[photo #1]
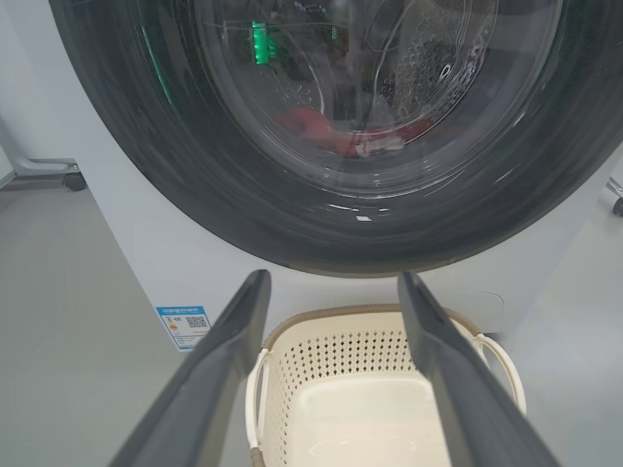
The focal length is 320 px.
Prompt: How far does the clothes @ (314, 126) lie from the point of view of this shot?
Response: Estimated at 36.4 centimetres.

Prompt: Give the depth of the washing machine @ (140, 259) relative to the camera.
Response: 38.6 centimetres from the camera.

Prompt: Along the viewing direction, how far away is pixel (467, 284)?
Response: Roughly 42.0 centimetres.

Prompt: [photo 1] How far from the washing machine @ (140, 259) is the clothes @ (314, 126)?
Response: Estimated: 25.6 centimetres.

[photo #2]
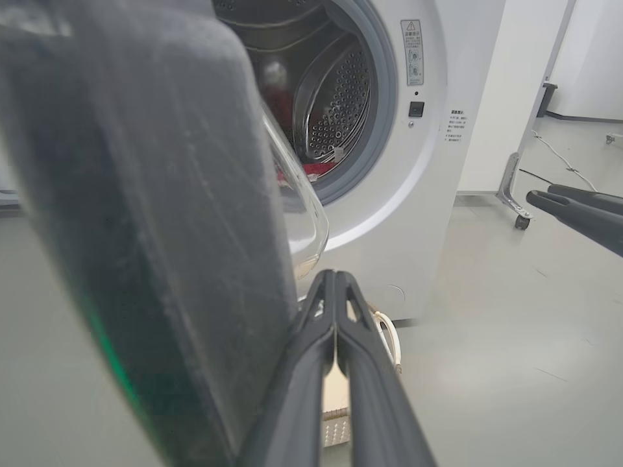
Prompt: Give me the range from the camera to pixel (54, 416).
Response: Roughly 52.7 centimetres from the viewpoint.

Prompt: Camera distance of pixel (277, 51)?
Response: It's 64.9 centimetres away.

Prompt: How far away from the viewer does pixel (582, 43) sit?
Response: About 196.9 centimetres.

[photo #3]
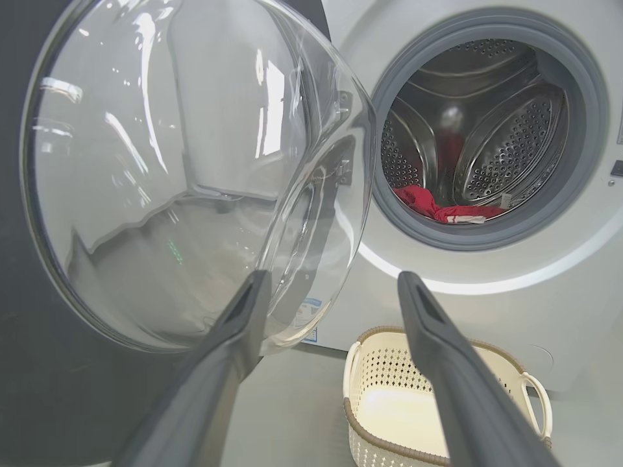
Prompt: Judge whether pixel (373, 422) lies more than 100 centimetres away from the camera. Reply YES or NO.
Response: NO

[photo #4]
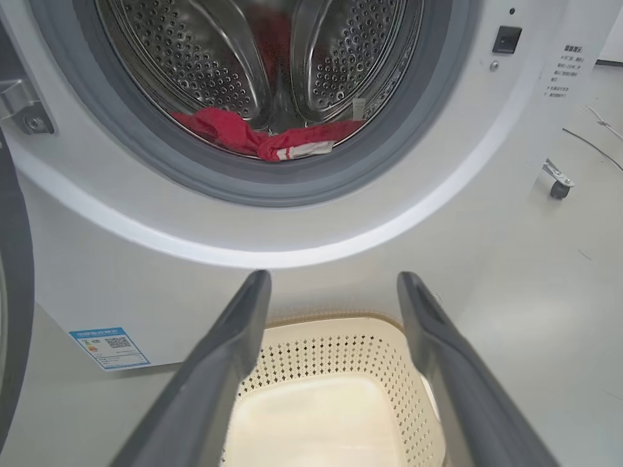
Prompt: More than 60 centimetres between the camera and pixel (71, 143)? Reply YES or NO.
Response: NO

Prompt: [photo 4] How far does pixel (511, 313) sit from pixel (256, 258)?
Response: About 50.7 centimetres, straight-line.

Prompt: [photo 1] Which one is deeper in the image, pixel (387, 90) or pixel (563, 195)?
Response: It would be pixel (387, 90).

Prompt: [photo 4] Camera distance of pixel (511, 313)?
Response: Roughly 57.6 centimetres.

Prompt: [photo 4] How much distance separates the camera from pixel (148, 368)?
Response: The depth is 49.9 centimetres.

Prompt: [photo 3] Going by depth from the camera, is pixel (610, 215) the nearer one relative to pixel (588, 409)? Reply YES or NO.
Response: YES

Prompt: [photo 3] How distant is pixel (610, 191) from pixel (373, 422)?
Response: Just about 50.3 centimetres.

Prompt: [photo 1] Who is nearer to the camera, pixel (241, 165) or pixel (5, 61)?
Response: Pixel (241, 165), by the look of it.

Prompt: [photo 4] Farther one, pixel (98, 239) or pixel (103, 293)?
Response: Pixel (103, 293) is farther.

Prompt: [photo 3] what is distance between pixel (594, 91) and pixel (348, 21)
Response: Just about 30.8 centimetres.

